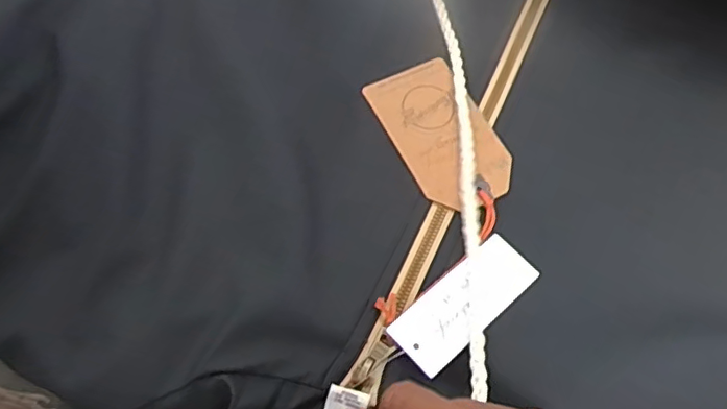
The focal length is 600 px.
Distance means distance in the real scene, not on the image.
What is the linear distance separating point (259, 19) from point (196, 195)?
4.75 inches

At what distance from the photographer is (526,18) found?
381mm

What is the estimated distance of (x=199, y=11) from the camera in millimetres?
351

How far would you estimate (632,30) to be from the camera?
38.0cm

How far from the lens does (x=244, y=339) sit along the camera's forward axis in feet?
0.951

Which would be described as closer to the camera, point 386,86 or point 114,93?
point 114,93

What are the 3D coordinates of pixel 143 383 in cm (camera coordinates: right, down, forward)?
(-10.3, 8.4, 29.1)

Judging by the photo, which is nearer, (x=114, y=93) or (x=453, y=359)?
(x=453, y=359)

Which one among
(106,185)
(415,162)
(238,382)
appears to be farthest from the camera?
(415,162)

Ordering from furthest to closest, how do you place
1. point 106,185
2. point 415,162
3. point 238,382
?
point 415,162 > point 106,185 > point 238,382

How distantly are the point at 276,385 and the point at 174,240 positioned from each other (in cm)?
9.1

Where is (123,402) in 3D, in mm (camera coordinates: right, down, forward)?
(-111, 92, 289)

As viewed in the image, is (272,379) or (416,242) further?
(416,242)

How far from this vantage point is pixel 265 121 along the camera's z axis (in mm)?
345

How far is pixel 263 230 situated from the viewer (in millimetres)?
317

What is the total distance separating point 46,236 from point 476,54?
26.7 centimetres

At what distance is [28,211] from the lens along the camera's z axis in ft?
1.024

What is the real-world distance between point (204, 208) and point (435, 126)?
141mm

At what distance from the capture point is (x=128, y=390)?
0.291 meters

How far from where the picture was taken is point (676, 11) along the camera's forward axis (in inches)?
14.83

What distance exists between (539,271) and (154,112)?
228 millimetres

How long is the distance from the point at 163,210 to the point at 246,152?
0.053 m

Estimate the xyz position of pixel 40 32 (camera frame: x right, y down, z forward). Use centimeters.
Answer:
(-17.2, -9.2, 32.1)
